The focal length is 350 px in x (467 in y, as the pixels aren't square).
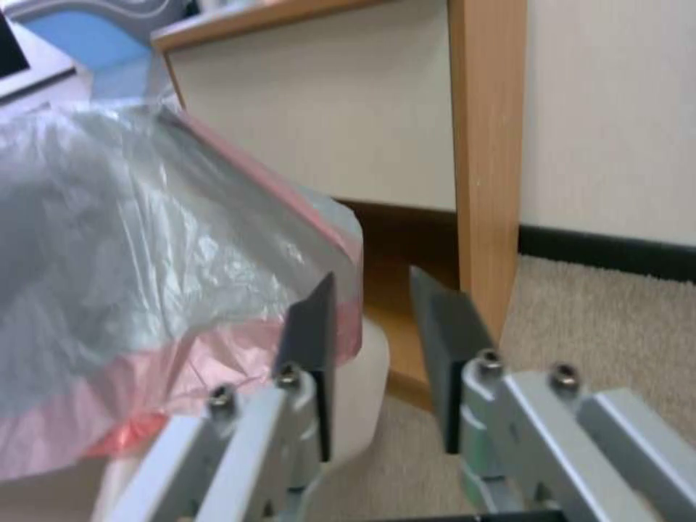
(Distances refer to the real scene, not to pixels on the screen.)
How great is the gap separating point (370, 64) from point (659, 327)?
56.7 cm

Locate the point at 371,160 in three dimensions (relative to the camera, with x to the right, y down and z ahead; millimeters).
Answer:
(27, -85, 394)

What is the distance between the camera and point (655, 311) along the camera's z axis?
577 millimetres

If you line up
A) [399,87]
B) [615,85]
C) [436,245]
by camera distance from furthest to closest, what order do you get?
[436,245], [615,85], [399,87]

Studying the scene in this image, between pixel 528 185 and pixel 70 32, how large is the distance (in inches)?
237.66

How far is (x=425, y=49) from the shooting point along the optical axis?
309mm

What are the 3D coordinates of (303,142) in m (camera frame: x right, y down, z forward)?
(-0.053, -0.109, 0.427)

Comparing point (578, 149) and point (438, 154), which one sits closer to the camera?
point (438, 154)

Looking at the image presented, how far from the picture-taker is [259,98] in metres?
0.42

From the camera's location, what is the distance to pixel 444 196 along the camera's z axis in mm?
373

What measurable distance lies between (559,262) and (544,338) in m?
0.17

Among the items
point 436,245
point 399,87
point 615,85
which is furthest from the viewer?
point 436,245

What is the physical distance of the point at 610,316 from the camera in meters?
0.59

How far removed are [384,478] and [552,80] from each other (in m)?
0.55

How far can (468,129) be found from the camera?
32.7cm

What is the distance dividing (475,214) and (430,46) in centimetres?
14.3

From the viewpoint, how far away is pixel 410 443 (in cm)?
52.3

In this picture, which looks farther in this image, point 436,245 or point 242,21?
point 436,245

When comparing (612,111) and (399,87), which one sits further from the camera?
(612,111)

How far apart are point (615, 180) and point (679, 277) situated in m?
0.17

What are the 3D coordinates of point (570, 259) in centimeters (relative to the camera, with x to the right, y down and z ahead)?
(44.5, -0.3, 69.9)

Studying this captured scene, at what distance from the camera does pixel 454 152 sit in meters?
0.34

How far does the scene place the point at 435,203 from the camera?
38.1 cm
